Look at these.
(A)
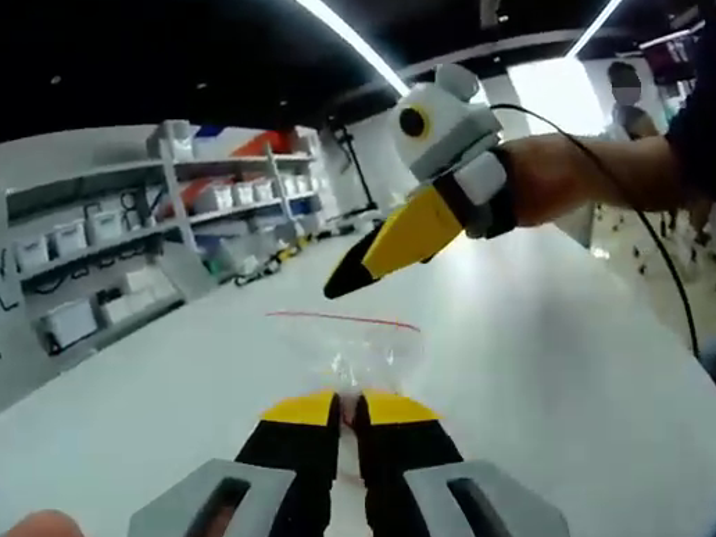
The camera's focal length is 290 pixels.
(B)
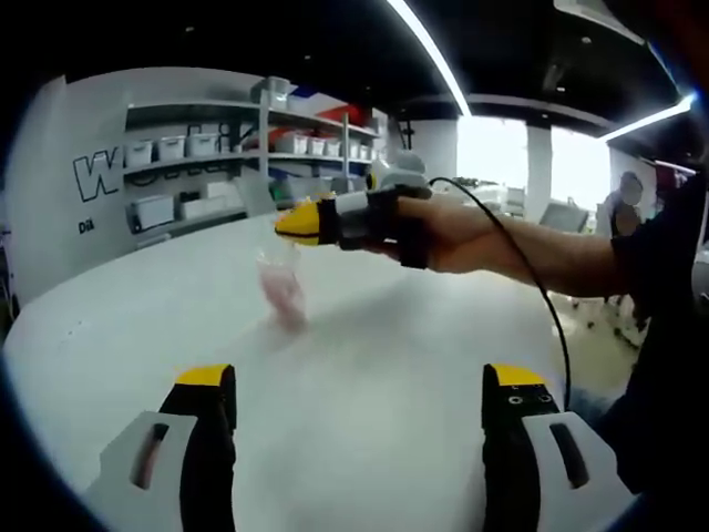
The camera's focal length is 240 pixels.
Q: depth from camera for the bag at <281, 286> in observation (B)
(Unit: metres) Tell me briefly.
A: Roughly 0.22 meters from the viewpoint.
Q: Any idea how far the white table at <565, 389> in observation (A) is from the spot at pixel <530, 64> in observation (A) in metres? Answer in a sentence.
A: It comes to 5.88 meters.
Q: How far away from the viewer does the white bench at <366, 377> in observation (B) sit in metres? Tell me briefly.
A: Roughly 0.19 meters from the viewpoint.
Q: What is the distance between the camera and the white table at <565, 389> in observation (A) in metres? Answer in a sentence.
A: It's about 0.14 meters away.
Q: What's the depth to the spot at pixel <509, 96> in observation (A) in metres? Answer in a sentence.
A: The depth is 4.05 meters.
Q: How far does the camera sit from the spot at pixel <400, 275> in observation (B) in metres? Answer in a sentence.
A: It's about 0.40 meters away.
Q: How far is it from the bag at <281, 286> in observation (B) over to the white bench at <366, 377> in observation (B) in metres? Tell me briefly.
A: About 0.12 meters, straight-line.
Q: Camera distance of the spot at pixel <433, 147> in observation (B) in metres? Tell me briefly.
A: Estimated at 4.75 meters.
